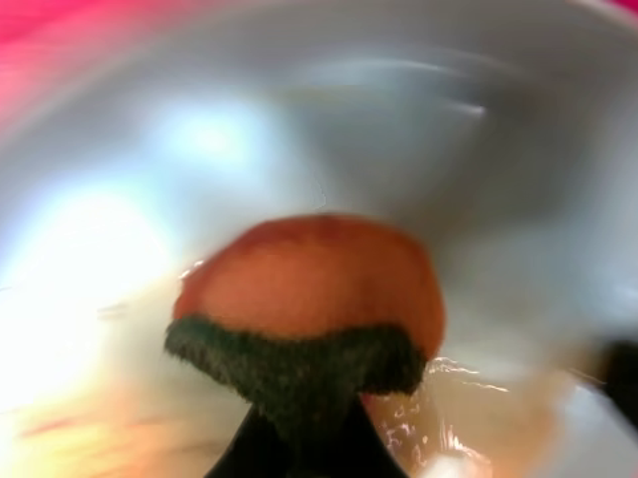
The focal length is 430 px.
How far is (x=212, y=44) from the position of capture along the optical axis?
66 mm

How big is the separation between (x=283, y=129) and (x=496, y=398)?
0.089 m

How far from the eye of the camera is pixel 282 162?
77mm

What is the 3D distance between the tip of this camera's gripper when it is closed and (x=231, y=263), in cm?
3.4

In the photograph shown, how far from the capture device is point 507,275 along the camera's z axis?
0.097m

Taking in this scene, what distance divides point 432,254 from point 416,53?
4.0 cm

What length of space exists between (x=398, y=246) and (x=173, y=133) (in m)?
0.047

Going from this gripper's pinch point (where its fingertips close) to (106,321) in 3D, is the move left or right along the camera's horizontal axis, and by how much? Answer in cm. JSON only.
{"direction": "left", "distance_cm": 3.9}

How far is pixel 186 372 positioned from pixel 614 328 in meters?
0.103

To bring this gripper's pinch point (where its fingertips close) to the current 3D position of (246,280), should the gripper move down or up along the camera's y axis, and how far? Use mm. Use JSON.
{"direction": "up", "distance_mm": 26}

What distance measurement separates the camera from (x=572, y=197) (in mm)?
91

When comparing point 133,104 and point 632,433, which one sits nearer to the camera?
point 133,104

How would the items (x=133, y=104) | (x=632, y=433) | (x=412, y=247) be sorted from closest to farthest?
(x=133, y=104) < (x=412, y=247) < (x=632, y=433)

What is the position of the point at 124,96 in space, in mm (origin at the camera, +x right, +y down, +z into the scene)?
(-31, -23, 67)

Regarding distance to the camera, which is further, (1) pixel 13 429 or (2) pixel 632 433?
(2) pixel 632 433

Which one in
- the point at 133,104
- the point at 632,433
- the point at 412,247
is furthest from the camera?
the point at 632,433

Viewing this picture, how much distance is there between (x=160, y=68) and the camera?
2.61 inches

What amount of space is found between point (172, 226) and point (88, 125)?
2.2 cm

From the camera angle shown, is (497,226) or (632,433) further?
(632,433)

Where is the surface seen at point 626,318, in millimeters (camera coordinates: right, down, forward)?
(75, 19, 106)

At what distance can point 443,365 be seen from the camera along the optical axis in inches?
4.23

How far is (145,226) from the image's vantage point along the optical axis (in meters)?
0.078

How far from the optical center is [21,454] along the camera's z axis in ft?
0.296

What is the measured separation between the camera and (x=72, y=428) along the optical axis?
9.0 cm

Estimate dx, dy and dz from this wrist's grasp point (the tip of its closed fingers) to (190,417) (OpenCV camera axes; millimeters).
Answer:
(-25, 6, -1)

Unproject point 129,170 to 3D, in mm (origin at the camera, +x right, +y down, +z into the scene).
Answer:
(-32, -12, 73)
